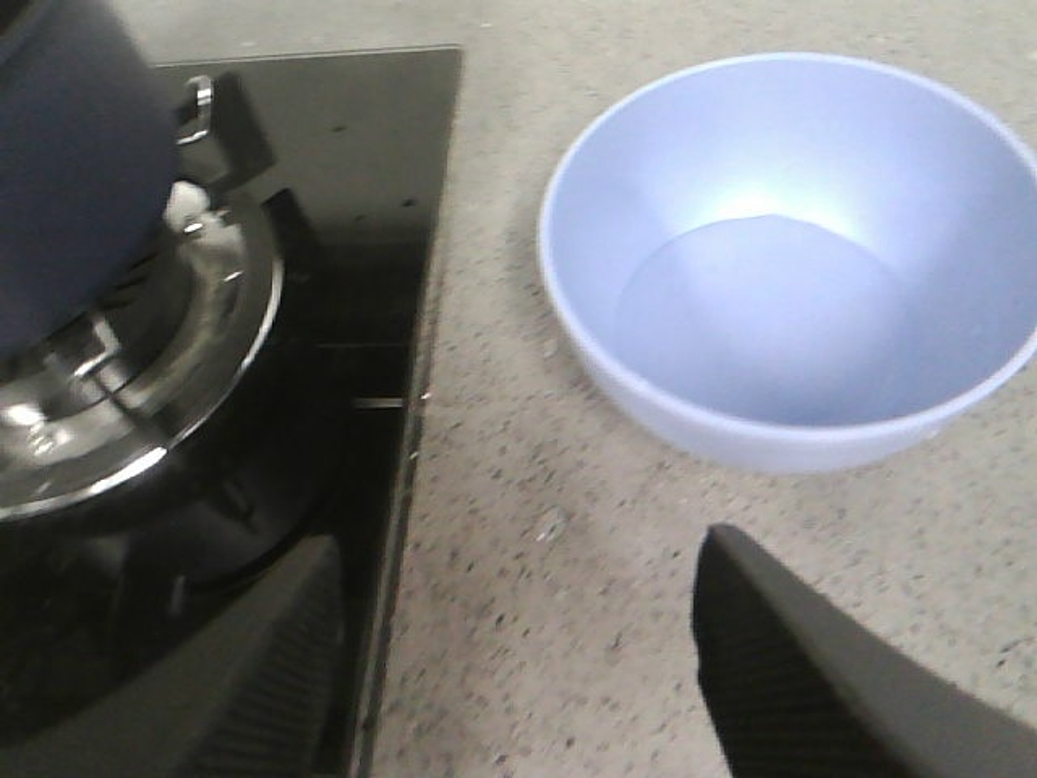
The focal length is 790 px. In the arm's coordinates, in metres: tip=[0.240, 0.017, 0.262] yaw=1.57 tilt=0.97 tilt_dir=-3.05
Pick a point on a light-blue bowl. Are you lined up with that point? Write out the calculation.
Light-blue bowl: at (794, 261)
Where the gripper would land if lowered vertically: (601, 750)
Offset right in the picture ≈ 0.089 m
Offset up in the picture ≈ 0.164 m
Picture right, in the arm's axes = (cos(yaw), sin(yaw)) = (cos(1.57), sin(1.57)) = (0.001, 1.000)
Picture up, in the arm's axes = (-sin(yaw), cos(yaw)) = (-1.000, 0.001)
Move = offset right × picture right + offset up × picture up = 0.089 × (0.001, 1.000) + 0.164 × (-1.000, 0.001) = (-0.164, 0.089) m
New position = tip + move = (0.240, 0.017) + (-0.164, 0.089) = (0.076, 0.106) m
Distance to move = √((-0.164)² + 0.089²) = 0.187 m
Lined up (within 0.02 m)? 0.187 ≥ 0.02, so no
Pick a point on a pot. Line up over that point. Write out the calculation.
Pot: at (65, 162)
Where the gripper would land if lowered vertically: (601, 750)
Offset right in the picture ≈ -0.130 m
Offset up in the picture ≈ 0.140 m
Picture right, in the arm's axes = (cos(yaw), sin(yaw)) = (cos(1.57), sin(1.57)) = (0.001, 1.000)
Picture up, in the arm's axes = (-sin(yaw), cos(yaw)) = (-1.000, 0.001)
Move = offset right × picture right + offset up × picture up = -0.130 × (0.001, 1.000) + 0.140 × (-1.000, 0.001) = (-0.140, -0.130) m
New position = tip + move = (0.240, 0.017) + (-0.140, -0.130) = (0.100, -0.113) m
Distance to move = √((-0.140)² + (-0.130)²) = 0.191 m
Lined up before the move (within 0.02 m)? 0.191 ≥ 0.02, so no
